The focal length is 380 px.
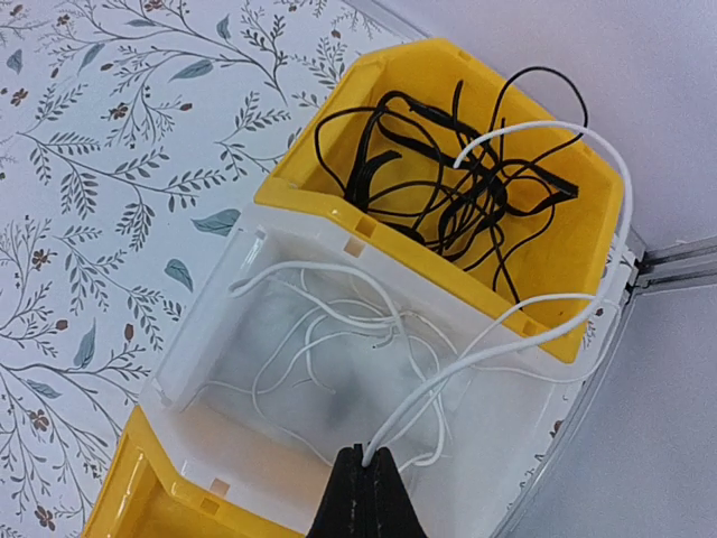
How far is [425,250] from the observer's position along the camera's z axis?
0.16 meters

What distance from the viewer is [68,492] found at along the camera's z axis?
0.557ft

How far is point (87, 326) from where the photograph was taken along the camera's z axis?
0.629 ft

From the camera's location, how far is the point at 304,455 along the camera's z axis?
0.664 feet

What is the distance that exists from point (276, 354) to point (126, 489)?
4.49 inches

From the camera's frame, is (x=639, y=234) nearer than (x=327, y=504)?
No

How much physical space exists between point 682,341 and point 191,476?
365mm

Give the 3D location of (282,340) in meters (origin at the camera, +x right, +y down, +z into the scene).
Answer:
(-0.044, 0.042, 0.213)

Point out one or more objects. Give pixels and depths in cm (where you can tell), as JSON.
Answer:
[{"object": "white bin", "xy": [202, 336], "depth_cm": 16.5}, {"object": "white cable", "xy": [536, 341]}]

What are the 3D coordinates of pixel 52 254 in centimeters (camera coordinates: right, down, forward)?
(-19.9, -0.8, 19.2)

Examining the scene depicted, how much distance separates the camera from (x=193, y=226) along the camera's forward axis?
0.21 metres

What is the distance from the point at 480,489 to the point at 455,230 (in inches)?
5.90

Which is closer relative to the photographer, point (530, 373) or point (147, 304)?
point (530, 373)

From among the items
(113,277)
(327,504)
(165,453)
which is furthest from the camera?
(113,277)

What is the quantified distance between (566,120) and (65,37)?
42.8 centimetres

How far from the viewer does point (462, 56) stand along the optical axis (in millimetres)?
181

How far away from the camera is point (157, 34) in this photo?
227 mm

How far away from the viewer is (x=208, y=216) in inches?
8.56
